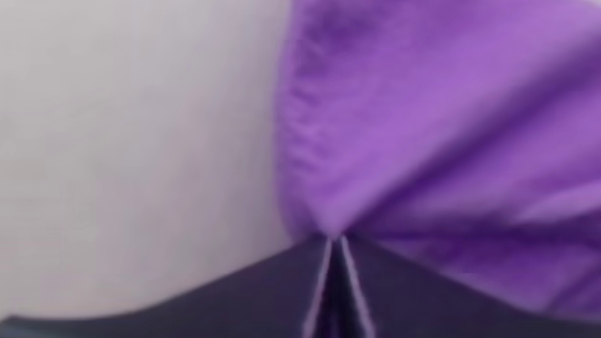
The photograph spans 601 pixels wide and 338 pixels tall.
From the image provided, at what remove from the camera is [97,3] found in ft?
0.499

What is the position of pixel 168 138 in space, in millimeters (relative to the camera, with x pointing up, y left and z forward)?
(9, 43, 161)

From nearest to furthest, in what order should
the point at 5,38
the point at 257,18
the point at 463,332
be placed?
the point at 463,332 → the point at 5,38 → the point at 257,18

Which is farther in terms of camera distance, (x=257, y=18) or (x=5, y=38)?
(x=257, y=18)

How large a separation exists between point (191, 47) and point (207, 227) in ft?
0.197

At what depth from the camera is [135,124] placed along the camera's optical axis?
0.516ft

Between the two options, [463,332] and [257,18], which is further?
[257,18]

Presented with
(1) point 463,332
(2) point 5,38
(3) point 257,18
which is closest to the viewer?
(1) point 463,332

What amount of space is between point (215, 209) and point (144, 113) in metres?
0.039

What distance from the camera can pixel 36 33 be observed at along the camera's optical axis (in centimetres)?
14.4

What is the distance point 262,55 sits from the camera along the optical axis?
17.5 centimetres

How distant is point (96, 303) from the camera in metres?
0.150

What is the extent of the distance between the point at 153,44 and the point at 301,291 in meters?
0.116

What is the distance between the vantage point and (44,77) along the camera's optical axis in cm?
14.5

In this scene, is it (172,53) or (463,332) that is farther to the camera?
(172,53)

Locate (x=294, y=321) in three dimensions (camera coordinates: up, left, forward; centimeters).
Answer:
(-1.9, 0.1, 6.0)

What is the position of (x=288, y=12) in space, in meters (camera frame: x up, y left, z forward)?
(0.057, 0.005, 0.178)

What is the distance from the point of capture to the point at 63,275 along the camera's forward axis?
14.7cm

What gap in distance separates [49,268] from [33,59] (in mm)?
66

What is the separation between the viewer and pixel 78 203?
14.9 centimetres

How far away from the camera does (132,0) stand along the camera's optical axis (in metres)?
0.157

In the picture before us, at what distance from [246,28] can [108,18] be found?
4.9 cm
